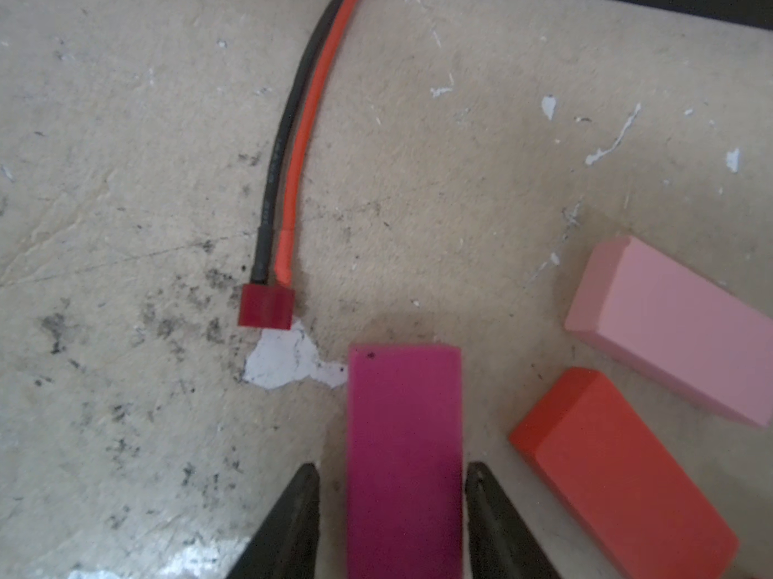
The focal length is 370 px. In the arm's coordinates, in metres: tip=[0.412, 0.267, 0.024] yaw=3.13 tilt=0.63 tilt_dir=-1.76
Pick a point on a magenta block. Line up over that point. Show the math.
Magenta block: pixel (406, 403)
Spot straight below the gripper: (387, 487)
Offset right in the picture ≈ 0.003 m
Offset up in the picture ≈ 0.021 m
Picture right, in the arm's axes = (cos(yaw), sin(yaw)) = (cos(3.13), sin(3.13)) = (-1.000, 0.012)
Picture up, in the arm's axes = (-sin(yaw), cos(yaw)) = (-0.012, -1.000)
Move = offset right · picture right + offset up · picture up = 0.003 · (-1.000, 0.012) + 0.021 · (-0.012, -1.000) = (-0.003, -0.021) m
Goal = tip + move = (0.412, 0.267) + (-0.003, -0.021) = (0.409, 0.246) m
Length of the move = √((-0.003)² + (-0.021)²) = 0.021 m
Lined up before moving (within 0.02 m)? 0.021 ≥ 0.02, so no
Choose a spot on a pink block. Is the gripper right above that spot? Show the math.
Pink block: pixel (678, 330)
Spot straight below the gripper: (387, 487)
Offset right in the picture ≈ 0.083 m
Offset up in the picture ≈ 0.037 m
Picture right, in the arm's axes = (cos(yaw), sin(yaw)) = (cos(3.13), sin(3.13)) = (-1.000, 0.012)
Picture up, in the arm's axes = (-sin(yaw), cos(yaw)) = (-0.012, -1.000)
Move = offset right · picture right + offset up · picture up = 0.083 · (-1.000, 0.012) + 0.037 · (-0.012, -1.000) = (-0.083, -0.036) m
Goal = tip + move = (0.412, 0.267) + (-0.083, -0.036) = (0.329, 0.231) m
Length of the move = √((-0.083)² + (-0.036)²) = 0.090 m
Lined up (within 0.02 m)? 0.090 ≥ 0.02, so no
